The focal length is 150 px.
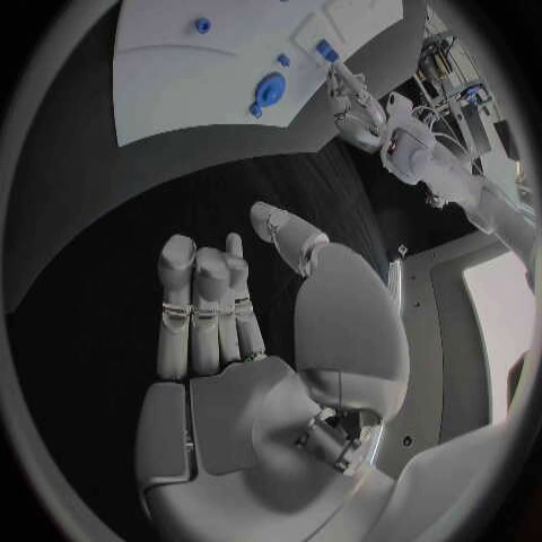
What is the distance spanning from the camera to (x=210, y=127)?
0.206 m

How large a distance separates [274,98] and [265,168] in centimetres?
72.1

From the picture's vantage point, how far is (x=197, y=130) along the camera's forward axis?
0.635 feet

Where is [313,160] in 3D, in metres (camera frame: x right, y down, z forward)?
(0.438, -0.816, 1.248)

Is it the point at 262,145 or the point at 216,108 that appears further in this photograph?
the point at 262,145

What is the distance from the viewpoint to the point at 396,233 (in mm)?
2587

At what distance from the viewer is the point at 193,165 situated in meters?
0.267

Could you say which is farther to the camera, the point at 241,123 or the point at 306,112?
the point at 306,112

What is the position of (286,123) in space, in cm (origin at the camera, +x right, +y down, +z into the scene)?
(5.1, -30.4, 32.5)

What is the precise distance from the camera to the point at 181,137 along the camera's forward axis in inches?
7.24

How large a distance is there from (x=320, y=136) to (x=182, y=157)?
1.850 feet

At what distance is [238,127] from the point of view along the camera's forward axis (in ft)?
0.822

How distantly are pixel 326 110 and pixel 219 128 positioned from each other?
359mm

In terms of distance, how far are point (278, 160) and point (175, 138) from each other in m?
0.908

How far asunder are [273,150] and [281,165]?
0.593 m

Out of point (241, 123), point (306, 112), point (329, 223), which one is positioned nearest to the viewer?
point (241, 123)

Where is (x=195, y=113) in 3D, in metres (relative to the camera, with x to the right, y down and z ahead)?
(-0.102, -0.182, 0.162)

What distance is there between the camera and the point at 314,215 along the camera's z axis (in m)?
1.127

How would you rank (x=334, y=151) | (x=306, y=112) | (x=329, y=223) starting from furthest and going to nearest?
(x=334, y=151)
(x=329, y=223)
(x=306, y=112)

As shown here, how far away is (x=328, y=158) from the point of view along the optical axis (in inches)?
58.37

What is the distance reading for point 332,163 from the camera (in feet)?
5.081

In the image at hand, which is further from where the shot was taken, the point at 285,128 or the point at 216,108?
the point at 285,128

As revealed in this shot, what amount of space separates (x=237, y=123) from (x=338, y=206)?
4.890ft
